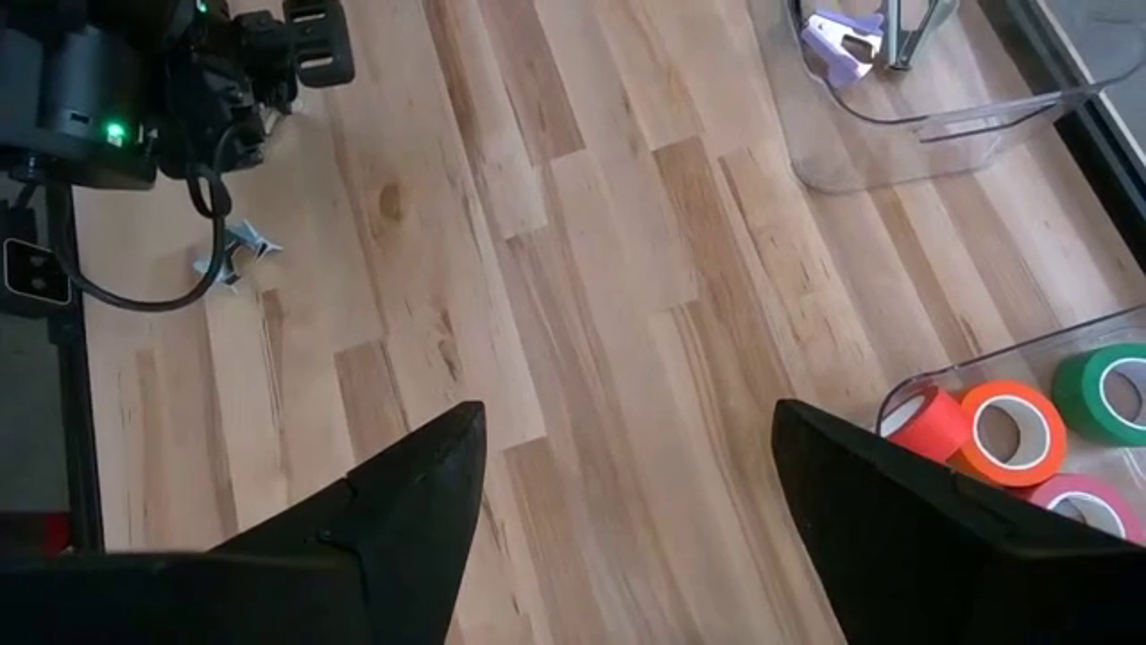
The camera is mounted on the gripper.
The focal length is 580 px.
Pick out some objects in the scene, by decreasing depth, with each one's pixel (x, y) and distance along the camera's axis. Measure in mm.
1. clear plastic bin: [992, 74]; 423 mm
2. purple and white staple remover: [849, 47]; 420 mm
3. clear plastic bin: [1034, 362]; 372 mm
4. green tape roll: [1078, 396]; 344 mm
5. orange tape roll: [1043, 450]; 334 mm
6. pink tape roll: [1100, 506]; 323 mm
7. orange tape roll: [932, 425]; 312 mm

